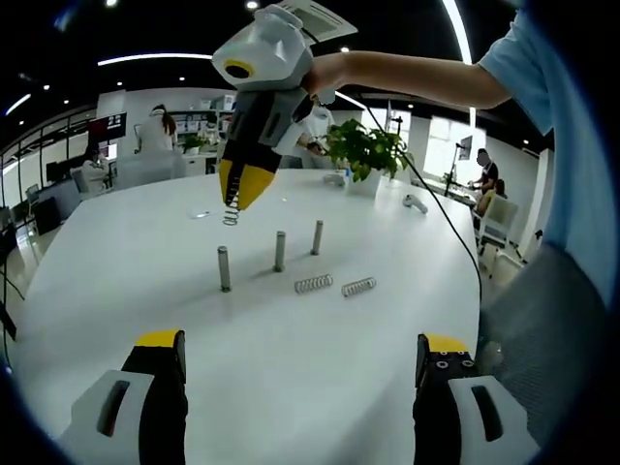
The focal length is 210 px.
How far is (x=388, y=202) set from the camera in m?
0.80

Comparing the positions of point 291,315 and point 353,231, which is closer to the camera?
point 291,315

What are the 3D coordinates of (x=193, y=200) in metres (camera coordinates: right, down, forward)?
(-0.345, -0.127, 0.557)

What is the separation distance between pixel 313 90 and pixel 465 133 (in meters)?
5.97

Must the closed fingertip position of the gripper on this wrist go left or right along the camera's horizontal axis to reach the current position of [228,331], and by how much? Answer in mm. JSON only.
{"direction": "left", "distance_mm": 81}

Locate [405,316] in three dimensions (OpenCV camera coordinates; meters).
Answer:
(0.129, 0.097, 0.228)

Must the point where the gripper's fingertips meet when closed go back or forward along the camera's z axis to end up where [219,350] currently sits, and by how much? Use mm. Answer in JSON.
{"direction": "forward", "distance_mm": 45}

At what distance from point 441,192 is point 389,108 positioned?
171.6 centimetres

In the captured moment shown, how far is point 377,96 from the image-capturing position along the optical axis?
4308 millimetres

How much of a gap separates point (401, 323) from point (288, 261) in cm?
19.0

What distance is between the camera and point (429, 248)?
43.1 centimetres

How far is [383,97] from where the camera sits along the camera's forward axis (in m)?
4.23

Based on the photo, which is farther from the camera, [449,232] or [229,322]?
[449,232]

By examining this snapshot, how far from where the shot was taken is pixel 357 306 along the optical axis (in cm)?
24.0

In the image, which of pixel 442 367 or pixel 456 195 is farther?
pixel 456 195

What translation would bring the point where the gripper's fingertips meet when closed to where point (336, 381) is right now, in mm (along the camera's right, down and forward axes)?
(24, 65, 32)

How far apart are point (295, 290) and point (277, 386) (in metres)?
0.13

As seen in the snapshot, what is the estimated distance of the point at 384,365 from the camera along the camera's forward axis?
0.533ft

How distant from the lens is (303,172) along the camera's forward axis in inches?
50.89

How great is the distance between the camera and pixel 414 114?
14.334 ft

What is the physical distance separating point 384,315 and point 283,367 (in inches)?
5.48

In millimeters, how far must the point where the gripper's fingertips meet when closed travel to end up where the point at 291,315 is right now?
107

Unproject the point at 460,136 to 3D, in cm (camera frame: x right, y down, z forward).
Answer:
(407.4, -274.6, 365.6)

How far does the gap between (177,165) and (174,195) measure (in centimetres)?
60.1

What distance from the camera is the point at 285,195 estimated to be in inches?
27.17

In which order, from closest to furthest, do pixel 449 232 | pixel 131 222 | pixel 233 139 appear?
pixel 233 139 < pixel 131 222 < pixel 449 232

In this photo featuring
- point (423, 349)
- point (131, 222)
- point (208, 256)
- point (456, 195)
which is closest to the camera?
point (423, 349)
